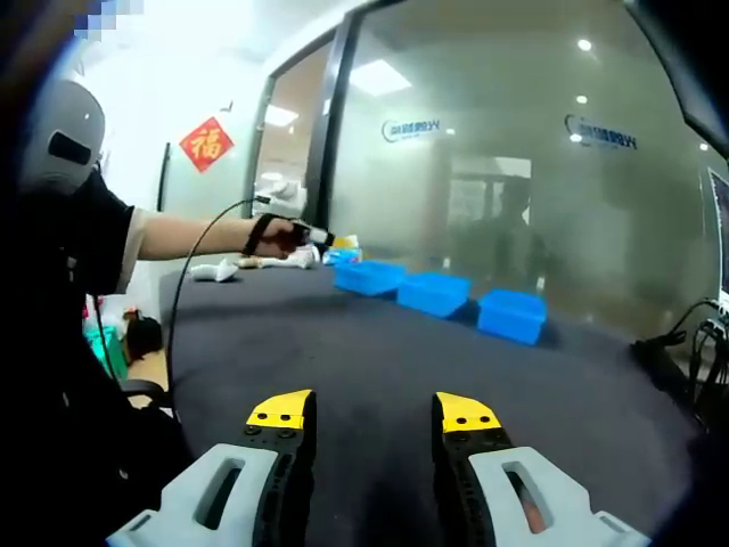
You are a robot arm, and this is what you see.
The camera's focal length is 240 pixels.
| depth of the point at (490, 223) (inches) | 24.1 |
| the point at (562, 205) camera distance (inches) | 18.5 |
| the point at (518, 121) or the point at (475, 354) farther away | point at (518, 121) |
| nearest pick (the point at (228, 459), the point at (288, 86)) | point at (228, 459) |
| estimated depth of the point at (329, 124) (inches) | 36.2 |
